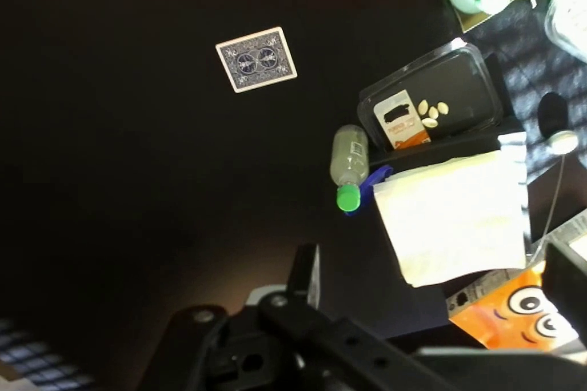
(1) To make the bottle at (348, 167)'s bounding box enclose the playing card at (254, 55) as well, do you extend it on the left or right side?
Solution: left
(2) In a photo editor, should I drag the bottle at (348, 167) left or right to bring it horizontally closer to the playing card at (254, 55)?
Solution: left
